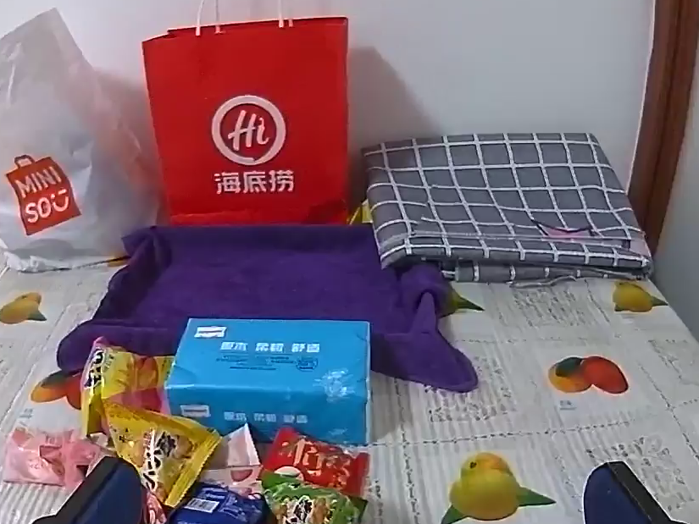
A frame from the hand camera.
Is it a mistake to think the grey checked cloth @ (496, 208) is smaller in real life than the blue packet @ (219, 518)?

Yes.

Scanning the photo from its left edge to its right, does the centre come before or after the blue packet @ (219, 518)?

After.

A caption banner slides in from one edge of the photo. From which edge, bottom or top, must it come to cover the blue tissue pack @ (261, 372) before the blue packet @ (219, 518)?

Top.

After a quarter turn to the left, which edge would the blue packet @ (219, 518) be closer to, the bottom or top?

Bottom.

Suppose the image is mirrored so that its left and right trade places. Is the grey checked cloth @ (496, 208) then on the right or left side?

Left.

